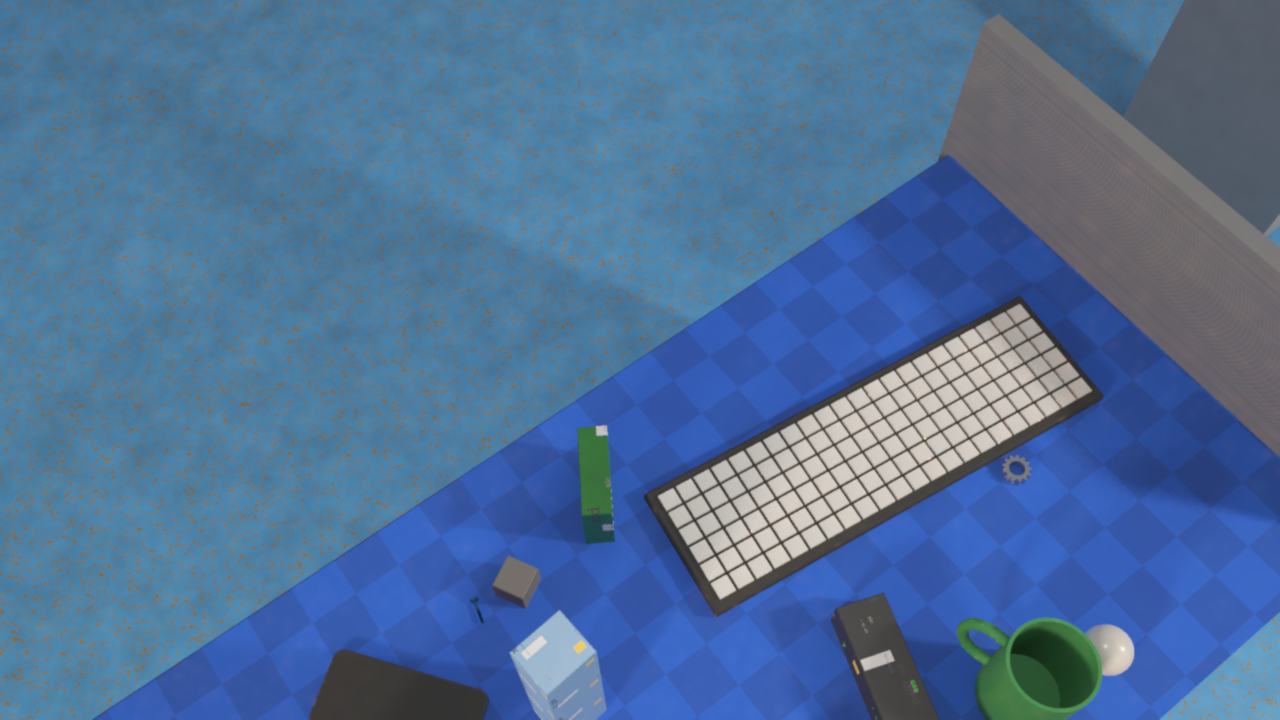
Q: What is the depth value of the gear near (1018, 463) in cm?
A: 112.5 cm
Q: What is the depth value of the keyboard near (868, 453) in cm?
A: 111.9 cm
Q: What is the depth value of the box near (560, 672) in cm?
A: 85.0 cm
Q: What is the depth value of the surface at (1033, 394) in cm?
A: 114.6 cm
Q: What is the depth value of the surface at (427, 675) in cm?
A: 103.6 cm
Q: What is the depth value of the ball near (1112, 648) in cm?
A: 100.5 cm
Q: how far away is the surface at (1278, 427) from the camera in this shot
Measure in cm.
A: 111.0 cm
